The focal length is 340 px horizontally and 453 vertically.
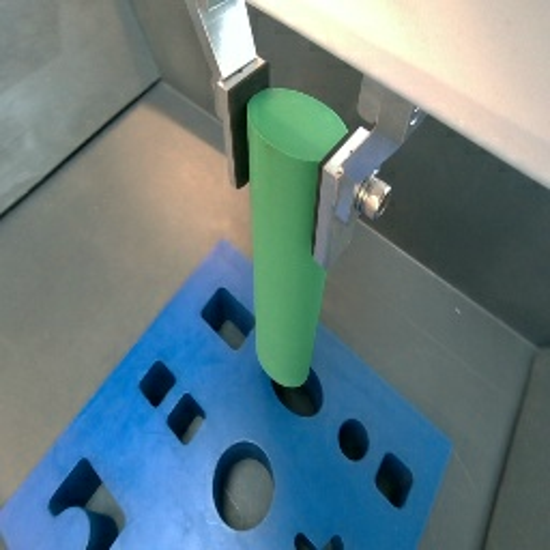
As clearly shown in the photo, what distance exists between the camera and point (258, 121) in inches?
4.97

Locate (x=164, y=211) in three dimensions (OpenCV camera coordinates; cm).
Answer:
(-12.4, -5.6, 39.7)

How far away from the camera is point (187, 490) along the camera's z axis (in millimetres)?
230

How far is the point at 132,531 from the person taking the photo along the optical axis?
0.220m

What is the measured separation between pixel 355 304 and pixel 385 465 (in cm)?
12.5

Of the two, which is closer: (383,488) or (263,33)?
(383,488)

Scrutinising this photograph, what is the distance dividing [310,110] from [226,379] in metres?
0.177

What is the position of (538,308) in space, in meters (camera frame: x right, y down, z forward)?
(0.246, 0.023, 0.303)

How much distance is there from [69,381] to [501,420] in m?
0.396

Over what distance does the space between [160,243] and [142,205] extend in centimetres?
5.1

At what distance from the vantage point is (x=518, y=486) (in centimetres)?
25.8

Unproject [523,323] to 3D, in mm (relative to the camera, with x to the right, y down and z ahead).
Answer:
(245, 35, 320)

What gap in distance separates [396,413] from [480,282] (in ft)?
0.511

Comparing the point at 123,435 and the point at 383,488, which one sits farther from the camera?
the point at 383,488

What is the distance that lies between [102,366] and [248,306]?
0.152 m

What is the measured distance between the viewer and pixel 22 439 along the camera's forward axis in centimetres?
29.3

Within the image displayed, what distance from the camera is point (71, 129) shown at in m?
0.437

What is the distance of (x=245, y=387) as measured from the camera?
10.22 inches

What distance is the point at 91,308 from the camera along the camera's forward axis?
345mm

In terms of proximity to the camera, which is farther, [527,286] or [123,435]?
[527,286]

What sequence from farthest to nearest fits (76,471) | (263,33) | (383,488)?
(263,33) → (383,488) → (76,471)

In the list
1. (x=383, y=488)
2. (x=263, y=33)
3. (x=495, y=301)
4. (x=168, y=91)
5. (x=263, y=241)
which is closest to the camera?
(x=263, y=241)

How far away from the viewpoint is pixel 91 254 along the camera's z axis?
1.224ft
